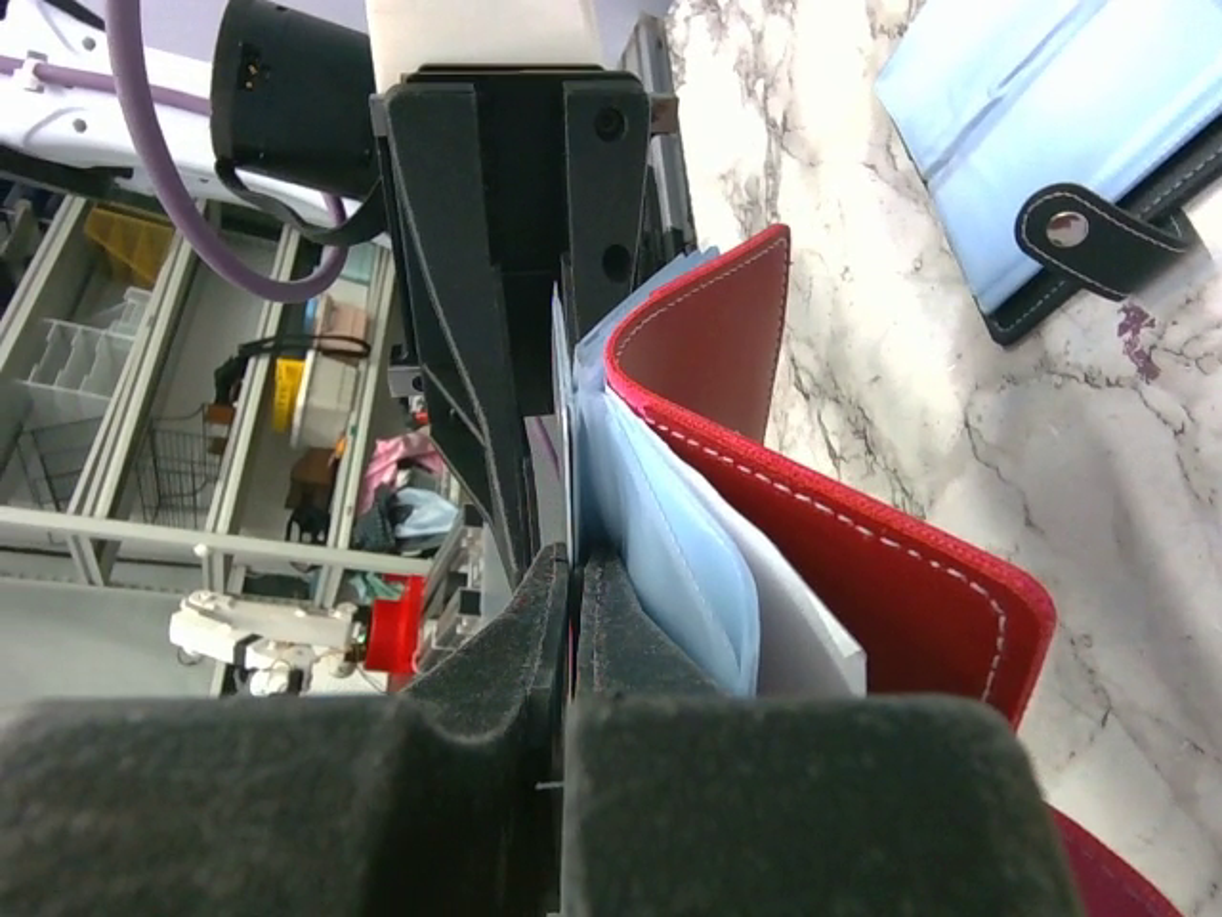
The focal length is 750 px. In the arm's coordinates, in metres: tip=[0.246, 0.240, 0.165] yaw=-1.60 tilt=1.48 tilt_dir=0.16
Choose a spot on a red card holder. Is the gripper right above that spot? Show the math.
Red card holder: at (948, 619)
Where the gripper would land: (1101, 638)
Gap right in the picture: about 0.072 m, after correcting for the viewing angle (in raw pixels, the point is left of the landing spot)
Gap up in the picture: about -0.030 m, after correcting for the viewing angle (in raw pixels, the point is above the landing spot)
Picture right, in the arm's axes = (cos(yaw), sin(yaw)) = (cos(-1.60), sin(-1.60)) = (-0.029, -1.000)
Picture up, in the arm's axes = (-sin(yaw), cos(yaw)) = (1.000, -0.029)
Move = gap right * picture right + gap up * picture up = 0.072 * (-0.029, -1.000) + (-0.030) * (1.000, -0.029) = (-0.032, -0.071) m
Target = tip + move = (0.246, 0.240) + (-0.032, -0.071) = (0.214, 0.169) m
Distance to move = sqrt((-0.032)^2 + (-0.071)^2) = 0.078 m
Lined up (within 0.02 m)? 0.078 >= 0.02, so no
